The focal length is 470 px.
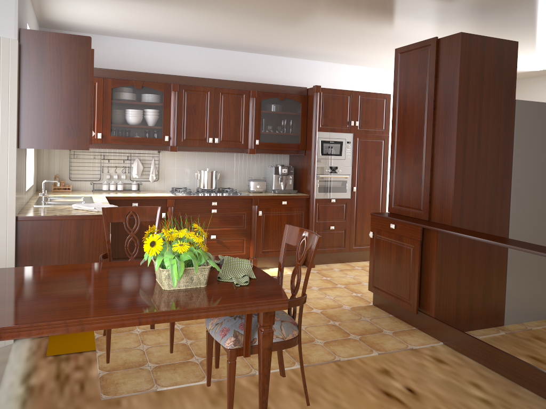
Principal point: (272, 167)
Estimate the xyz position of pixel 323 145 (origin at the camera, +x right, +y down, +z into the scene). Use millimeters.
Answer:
(573, -247, 5362)

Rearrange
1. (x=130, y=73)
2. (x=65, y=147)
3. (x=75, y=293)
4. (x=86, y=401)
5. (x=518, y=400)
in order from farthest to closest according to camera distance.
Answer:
(x=130, y=73) > (x=65, y=147) > (x=518, y=400) > (x=86, y=401) > (x=75, y=293)

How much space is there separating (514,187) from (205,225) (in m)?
2.87

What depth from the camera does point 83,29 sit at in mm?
4688

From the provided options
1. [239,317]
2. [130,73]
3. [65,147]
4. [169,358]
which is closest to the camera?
[239,317]

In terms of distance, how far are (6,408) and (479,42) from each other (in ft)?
12.0

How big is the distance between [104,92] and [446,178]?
126 inches

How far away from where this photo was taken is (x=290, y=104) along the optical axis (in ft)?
17.4

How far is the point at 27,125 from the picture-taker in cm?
309

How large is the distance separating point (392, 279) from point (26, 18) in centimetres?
344

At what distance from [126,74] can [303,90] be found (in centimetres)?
194

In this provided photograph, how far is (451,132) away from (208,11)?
85.6 inches

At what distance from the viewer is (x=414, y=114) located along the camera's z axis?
12.4 ft

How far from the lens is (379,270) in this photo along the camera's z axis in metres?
3.88

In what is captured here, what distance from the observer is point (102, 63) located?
4.95 m

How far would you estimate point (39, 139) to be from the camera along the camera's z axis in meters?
3.13

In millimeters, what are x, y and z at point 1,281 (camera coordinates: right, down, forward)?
(-1048, 445, 1818)

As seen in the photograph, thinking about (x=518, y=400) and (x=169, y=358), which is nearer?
(x=518, y=400)

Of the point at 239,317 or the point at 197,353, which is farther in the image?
the point at 197,353

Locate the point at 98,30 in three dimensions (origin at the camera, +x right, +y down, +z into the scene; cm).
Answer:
(-175, -137, 473)

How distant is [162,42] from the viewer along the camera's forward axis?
517 cm

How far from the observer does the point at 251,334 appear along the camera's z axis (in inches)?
75.4

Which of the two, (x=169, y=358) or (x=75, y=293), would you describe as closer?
(x=75, y=293)
